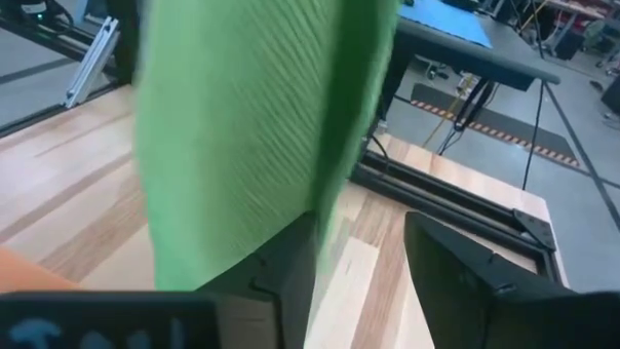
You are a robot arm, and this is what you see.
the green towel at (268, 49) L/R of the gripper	Left.
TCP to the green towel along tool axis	1 cm.
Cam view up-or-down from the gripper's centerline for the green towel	Up.
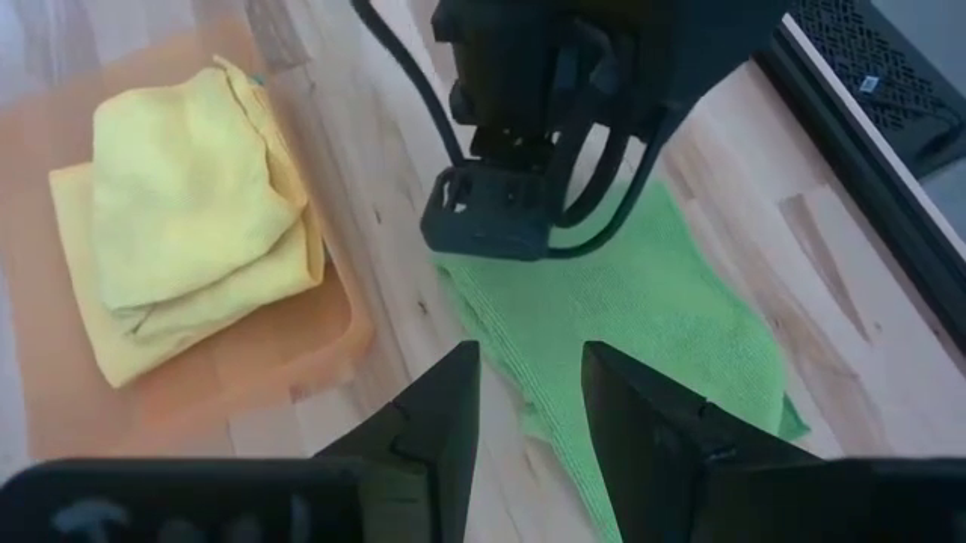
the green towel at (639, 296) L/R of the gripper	Right.
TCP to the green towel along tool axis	20 cm.
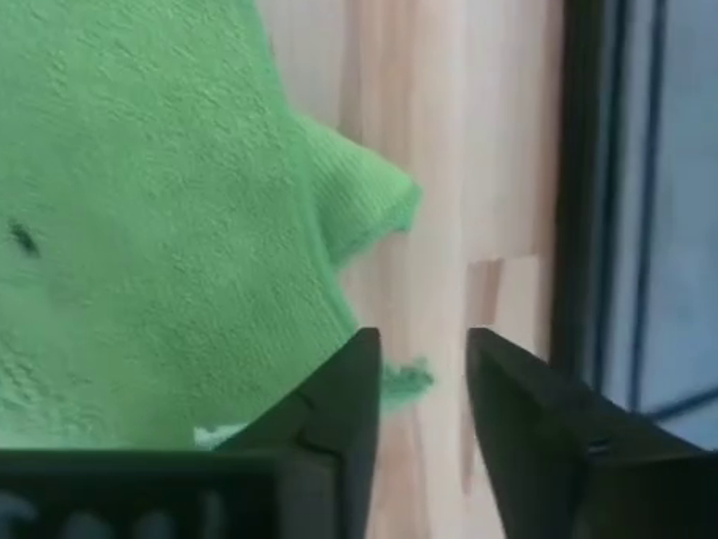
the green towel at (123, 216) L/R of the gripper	Left.
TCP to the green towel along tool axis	3 cm.
